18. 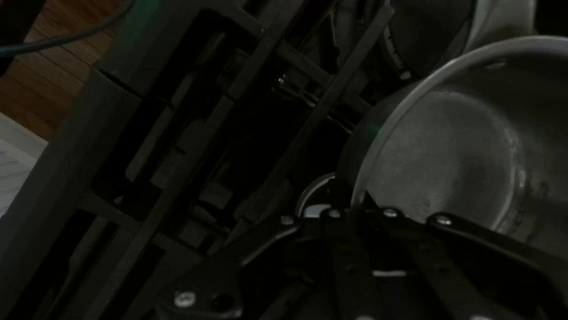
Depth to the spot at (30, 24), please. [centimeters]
34.5 centimeters.
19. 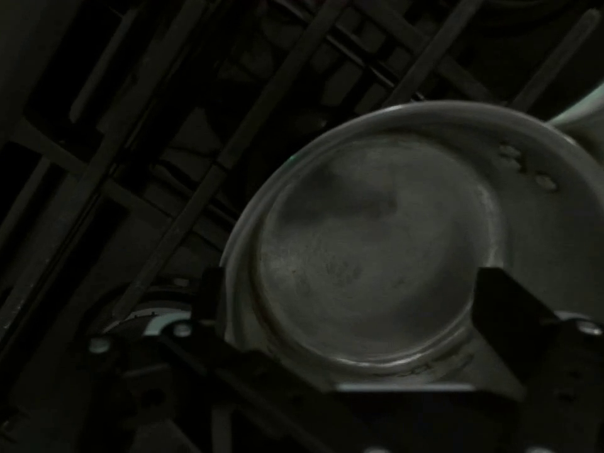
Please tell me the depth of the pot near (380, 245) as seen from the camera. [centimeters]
24.0 centimeters.
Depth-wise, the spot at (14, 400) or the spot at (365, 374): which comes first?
The spot at (365, 374).
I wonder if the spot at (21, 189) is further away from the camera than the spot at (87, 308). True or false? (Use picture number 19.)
False.
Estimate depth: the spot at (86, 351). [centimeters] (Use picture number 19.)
10.0 centimeters.
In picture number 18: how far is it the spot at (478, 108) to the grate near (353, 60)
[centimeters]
7.9 centimeters.
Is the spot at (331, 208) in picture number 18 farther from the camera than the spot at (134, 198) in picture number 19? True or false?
False.
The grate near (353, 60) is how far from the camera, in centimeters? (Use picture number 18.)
20.7 centimeters.
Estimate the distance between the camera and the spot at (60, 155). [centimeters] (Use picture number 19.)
22.3 centimeters.
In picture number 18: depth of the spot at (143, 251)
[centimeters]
21.7 centimeters.
